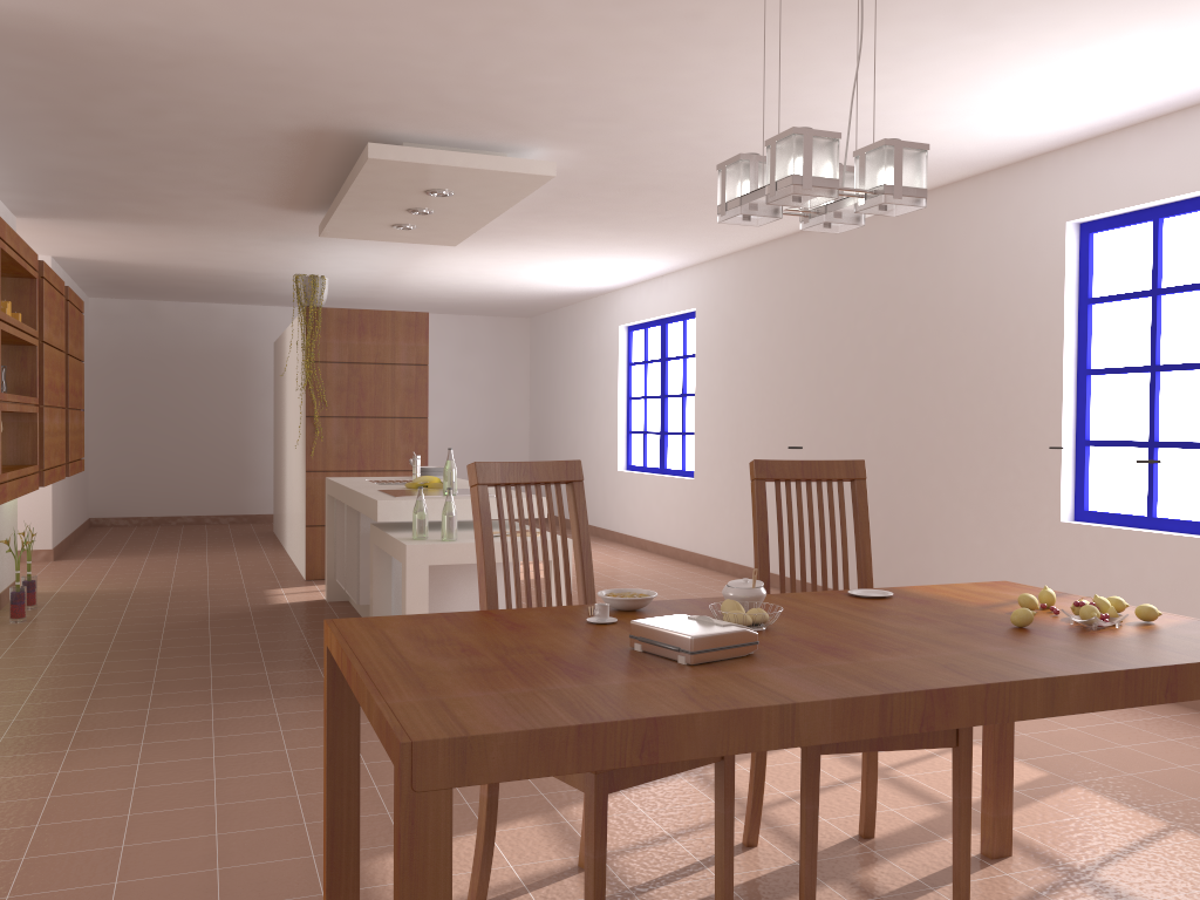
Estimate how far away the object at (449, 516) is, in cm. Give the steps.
Opposite edges: (448, 486), (449, 541)
Actual span ≈ 23.8 cm
Span in the image = √((449 − 448)² + (541 − 486)²) = 55 px
Focal length ≈ 1040 px
Depth = focal length × actual span / span in the image = 1040 × 23.8 / 55 = 450.0 cm
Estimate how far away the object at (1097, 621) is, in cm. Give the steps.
Opposite edges: (1071, 621), (1123, 620)
Actual span ≈ 11.0 cm
Span in the image = √((1123 − 1071)² + (621 − 620)²) = 52 px
Depth = focal length × actual span / span in the image = 1040 × 11.0 / 52 = 220.0 cm
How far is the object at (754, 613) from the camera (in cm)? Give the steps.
Opposite edges: (708, 608), (783, 610)
Actual span ≈ 15.4 cm
Span in the image = √((783 − 708)² + (610 − 608)²) = 75 px
Depth = focal length × actual span / span in the image = 1040 × 15.4 / 75 = 213.5 cm
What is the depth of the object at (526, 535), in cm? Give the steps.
Opposite edges: (493, 534), (537, 534)
Actual span ≈ 20.3 cm
Span in the image = 537 − 493 = 44 px
Depth = focal length × actual span / span in the image = 1040 × 20.3 / 44 = 479.8 cm
